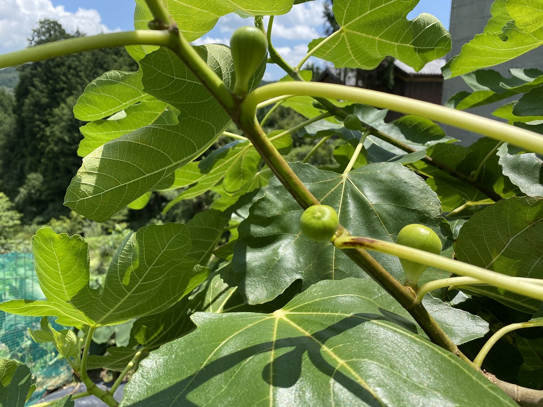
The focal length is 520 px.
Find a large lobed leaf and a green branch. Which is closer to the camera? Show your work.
Large lobed leaf: pixel (358, 213), depth ≈ 45.8 cm
Green branch: pixel (352, 254), depth ≈ 30.0 cm
Compare the depths: 30.0 < 45.8
Closer: green branch
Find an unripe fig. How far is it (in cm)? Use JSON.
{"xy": [247, 55], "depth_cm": 27.2}
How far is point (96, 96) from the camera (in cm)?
57.0
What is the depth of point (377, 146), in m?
0.651
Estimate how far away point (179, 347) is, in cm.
32.0
